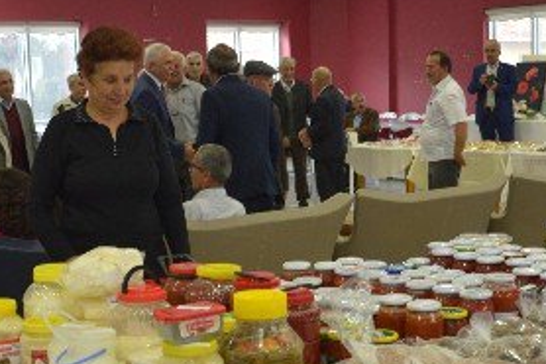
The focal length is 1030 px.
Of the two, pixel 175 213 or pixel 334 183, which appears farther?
pixel 334 183

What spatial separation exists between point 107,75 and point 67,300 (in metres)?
1.25

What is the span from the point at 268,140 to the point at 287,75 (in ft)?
14.5

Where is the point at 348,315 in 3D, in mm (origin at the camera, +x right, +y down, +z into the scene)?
(136, 240, 1830)

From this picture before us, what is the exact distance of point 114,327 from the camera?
184cm

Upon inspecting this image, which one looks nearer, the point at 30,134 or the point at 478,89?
the point at 30,134

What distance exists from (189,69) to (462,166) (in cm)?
268

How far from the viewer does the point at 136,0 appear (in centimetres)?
1425

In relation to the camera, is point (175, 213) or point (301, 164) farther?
point (301, 164)

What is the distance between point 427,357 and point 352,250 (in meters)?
3.39

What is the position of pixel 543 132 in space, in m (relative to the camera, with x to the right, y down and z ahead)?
(2.71, -0.49, 10.40)

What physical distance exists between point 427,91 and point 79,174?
40.5 feet

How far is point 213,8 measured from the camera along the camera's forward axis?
15.1 metres

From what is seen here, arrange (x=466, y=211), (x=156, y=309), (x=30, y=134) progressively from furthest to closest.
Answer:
(x=30, y=134) > (x=466, y=211) > (x=156, y=309)

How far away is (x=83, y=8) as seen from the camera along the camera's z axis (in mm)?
13739

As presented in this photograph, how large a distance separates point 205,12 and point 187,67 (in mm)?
6061

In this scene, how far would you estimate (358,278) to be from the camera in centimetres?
211

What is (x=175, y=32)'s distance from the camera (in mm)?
14644

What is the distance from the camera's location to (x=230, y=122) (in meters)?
6.00

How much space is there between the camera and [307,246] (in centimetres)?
448

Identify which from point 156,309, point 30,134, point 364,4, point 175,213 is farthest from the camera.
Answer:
point 364,4

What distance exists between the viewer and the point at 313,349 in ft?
5.78

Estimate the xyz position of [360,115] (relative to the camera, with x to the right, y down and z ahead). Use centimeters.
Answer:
(105, -79, 1243)
